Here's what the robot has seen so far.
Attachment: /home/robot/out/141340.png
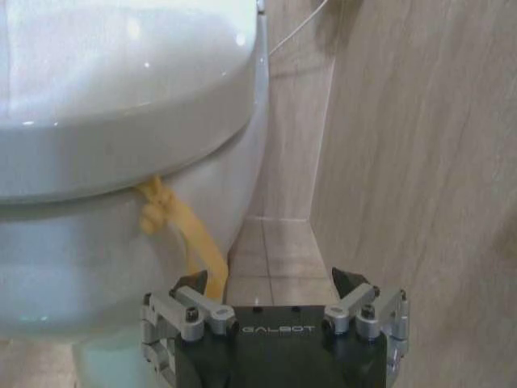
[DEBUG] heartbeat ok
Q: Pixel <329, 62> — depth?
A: Close to 31.8 inches.
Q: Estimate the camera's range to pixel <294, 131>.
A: 34.0 inches, roughly.
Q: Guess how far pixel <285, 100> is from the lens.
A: Somewhere near 32.8 inches.
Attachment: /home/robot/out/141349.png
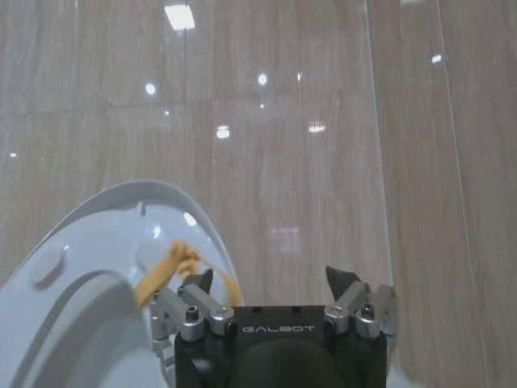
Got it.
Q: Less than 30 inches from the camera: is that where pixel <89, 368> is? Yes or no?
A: Yes
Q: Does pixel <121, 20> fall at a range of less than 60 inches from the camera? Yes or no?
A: Yes
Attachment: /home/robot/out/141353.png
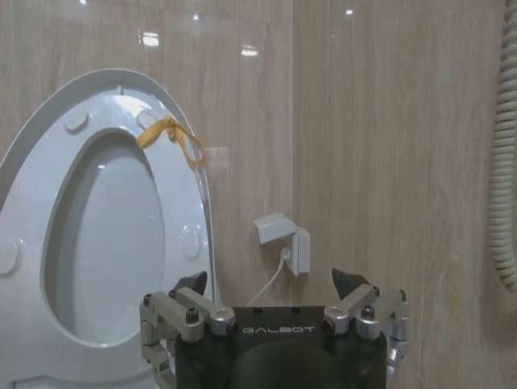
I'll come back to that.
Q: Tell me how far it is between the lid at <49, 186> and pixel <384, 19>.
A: My estimate is 25.6 inches.
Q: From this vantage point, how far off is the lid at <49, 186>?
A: That's 18.7 inches.
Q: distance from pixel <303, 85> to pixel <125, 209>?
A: Approximately 23.0 inches.
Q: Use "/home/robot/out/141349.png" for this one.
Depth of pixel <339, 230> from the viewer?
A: Roughly 28.7 inches.
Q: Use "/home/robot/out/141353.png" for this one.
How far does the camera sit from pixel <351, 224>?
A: That's 22.5 inches.
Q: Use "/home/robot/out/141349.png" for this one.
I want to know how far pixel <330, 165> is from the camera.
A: Its depth is about 29.9 inches.
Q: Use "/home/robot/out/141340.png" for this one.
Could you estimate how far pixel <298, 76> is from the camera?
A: Pixel <298, 76> sits about 32.1 inches away.
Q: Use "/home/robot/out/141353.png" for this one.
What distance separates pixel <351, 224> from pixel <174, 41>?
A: Around 25.9 inches, point to point.
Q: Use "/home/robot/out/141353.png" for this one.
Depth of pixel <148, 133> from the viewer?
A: Maybe 20.5 inches.
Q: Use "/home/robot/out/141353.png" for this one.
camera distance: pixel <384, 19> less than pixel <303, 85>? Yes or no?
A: Yes
